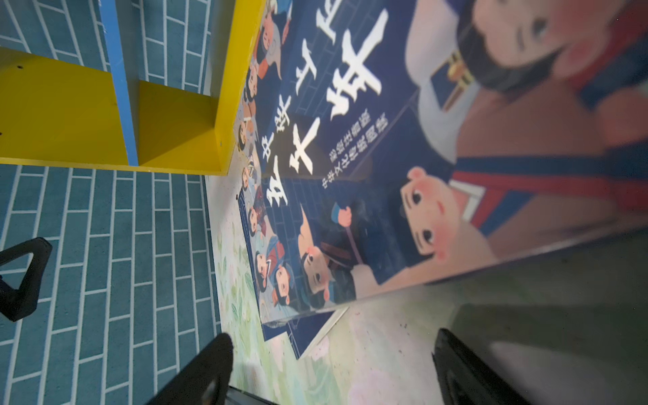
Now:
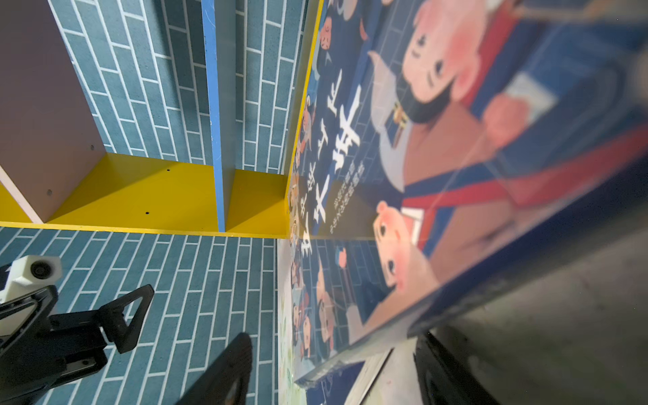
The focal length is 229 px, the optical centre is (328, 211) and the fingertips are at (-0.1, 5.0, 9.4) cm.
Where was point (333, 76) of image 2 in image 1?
out of view
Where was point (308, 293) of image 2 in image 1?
[283, 244]
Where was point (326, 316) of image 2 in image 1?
[316, 270]
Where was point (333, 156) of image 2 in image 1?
[327, 96]
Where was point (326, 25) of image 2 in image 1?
out of view
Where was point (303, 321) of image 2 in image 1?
[276, 270]
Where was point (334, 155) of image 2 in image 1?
[329, 95]
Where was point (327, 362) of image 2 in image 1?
[317, 310]
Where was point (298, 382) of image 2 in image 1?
[269, 323]
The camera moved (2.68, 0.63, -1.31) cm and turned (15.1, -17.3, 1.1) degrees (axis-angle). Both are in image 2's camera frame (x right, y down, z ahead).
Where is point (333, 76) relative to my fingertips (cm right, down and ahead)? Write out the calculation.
In image 1: out of view, so can't triangulate
Estimated depth ≈ 12.2 cm
Right of the camera ≈ 0.3 cm
Down from the camera ≈ -6.7 cm
From the fingertips = (right, down, depth) − fingertips = (0.3, -6.7, 12.2) − (-0.1, 5.0, 9.4) = (0.4, -11.7, 2.8) cm
Between the fingers? no
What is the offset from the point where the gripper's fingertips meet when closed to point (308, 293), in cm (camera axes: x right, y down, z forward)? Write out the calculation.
In image 1: (283, 244)
Lens distortion: small
Without the rotation = (283, 244) rotated by (-15.1, 17.3, -1.1) degrees = (354, 309)
Disparity in x = 354 − 308 = 46 px
Pixels from centre = 354 − 328 = 26 px
Depth = (focal length × move right − pixels from centre × move ahead) / disparity = (229 × 2.68 − 26 × (-1.31)) / 46 = (613.72 − (-34.06)) / 46 = 647.78 / 46 = 14.1 cm
Right of the camera ≈ -1.2 cm
Down from the camera ≈ 4.7 cm
From the fingertips = (right, down, depth) − fingertips = (-1.2, 4.7, 14.1) − (-0.1, 5.0, 9.4) = (-1.1, -0.3, 4.7) cm
Between the fingers? no
